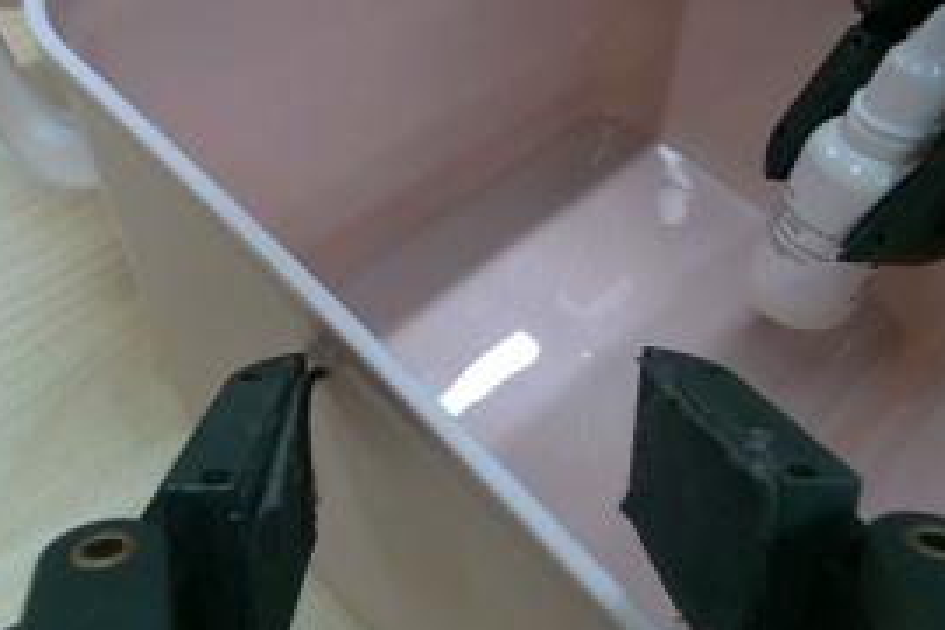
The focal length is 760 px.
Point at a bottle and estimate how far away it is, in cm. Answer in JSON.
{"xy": [866, 145], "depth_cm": 17.5}
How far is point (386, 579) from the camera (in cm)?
14.1
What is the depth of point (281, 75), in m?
0.177
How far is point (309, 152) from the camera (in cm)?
20.0
